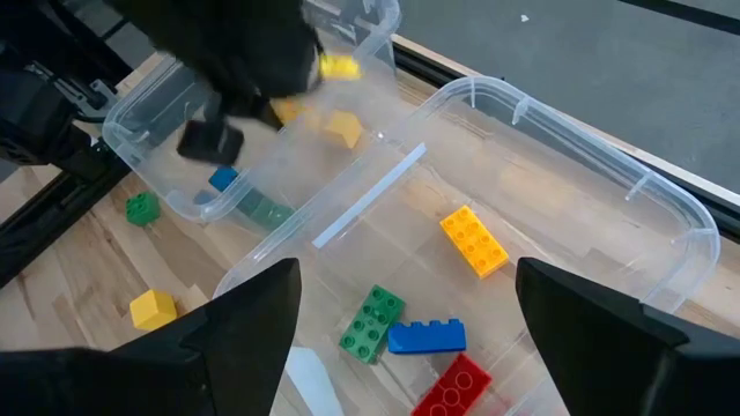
[request] Determine the lateral and vertical displacement of the end effector required to align it with the green block @ 378,313 in the gripper's frame. (Unit: centimeters)
[reply] left by 0.9; down by 15.8
[request] How far away along the pointing direction is the long blue block @ 437,336 from the gripper fingertips (centimeters)?
[reply] 16.7
[request] How far forward is the orange block @ 483,253, measured from the fingertips along where the gripper points (centimeters)?
[reply] 21.5
[request] find the forward offset of the green block @ 378,313 from the fingertips along the approach axis
(Unit: centimeters)
[reply] 19.5
[request] Does the long blue block @ 437,336 sit on the left-hand side of the gripper in this picture? (yes/no)
[reply] no
[request] Along the gripper frame's vertical axis, how far is the long blue block @ 437,336 from where the gripper points (centimeters)?
[reply] down by 16.1
[request] how much left or right till im lined up with the orange block @ 483,253
(Unit: centimeters)
[reply] right by 8.8
